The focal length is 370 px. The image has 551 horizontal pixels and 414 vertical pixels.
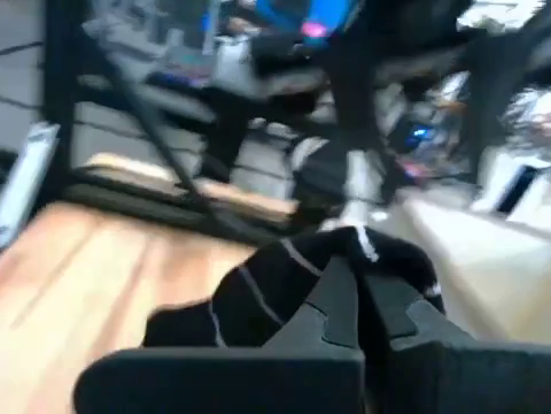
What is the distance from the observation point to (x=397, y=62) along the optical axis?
19.5 centimetres

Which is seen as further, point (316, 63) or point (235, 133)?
point (235, 133)

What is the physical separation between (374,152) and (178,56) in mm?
975

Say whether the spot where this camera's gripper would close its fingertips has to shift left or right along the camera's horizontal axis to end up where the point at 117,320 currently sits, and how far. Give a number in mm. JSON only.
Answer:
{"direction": "left", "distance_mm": 181}

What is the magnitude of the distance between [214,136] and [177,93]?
5.17 inches

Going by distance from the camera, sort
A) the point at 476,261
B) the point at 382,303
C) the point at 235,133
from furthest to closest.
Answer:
the point at 235,133
the point at 476,261
the point at 382,303

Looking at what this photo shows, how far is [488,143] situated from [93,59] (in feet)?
1.404

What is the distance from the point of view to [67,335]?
1.193 ft

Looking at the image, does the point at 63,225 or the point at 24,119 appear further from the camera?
the point at 24,119

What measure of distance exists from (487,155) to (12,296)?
1.402ft

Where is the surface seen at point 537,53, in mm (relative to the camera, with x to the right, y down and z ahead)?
(132, -77, 175)

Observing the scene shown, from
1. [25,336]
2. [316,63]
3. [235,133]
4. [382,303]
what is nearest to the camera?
[382,303]

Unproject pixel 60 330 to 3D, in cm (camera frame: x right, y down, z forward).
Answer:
(-20.1, 11.6, 36.5)

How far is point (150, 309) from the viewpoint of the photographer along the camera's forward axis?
0.419m

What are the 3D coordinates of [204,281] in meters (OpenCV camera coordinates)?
(-0.089, 0.095, 0.485)

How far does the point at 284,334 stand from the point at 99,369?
3.2 cm

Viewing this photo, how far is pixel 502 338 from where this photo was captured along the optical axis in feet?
0.752

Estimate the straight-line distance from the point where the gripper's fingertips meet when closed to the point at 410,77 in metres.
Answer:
0.139

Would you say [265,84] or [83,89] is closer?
[265,84]

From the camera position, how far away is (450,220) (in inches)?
17.50

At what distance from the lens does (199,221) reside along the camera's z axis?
1.822 feet

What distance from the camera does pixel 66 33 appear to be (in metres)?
0.416

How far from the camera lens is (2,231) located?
0.435 m

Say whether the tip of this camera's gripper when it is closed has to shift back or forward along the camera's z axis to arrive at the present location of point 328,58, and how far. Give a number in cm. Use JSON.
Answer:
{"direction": "forward", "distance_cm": 8.5}

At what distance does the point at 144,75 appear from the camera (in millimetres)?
870

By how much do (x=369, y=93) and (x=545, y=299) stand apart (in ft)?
1.575

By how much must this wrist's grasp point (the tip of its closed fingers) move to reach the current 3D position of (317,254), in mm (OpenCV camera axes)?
(-7, -5, 4)
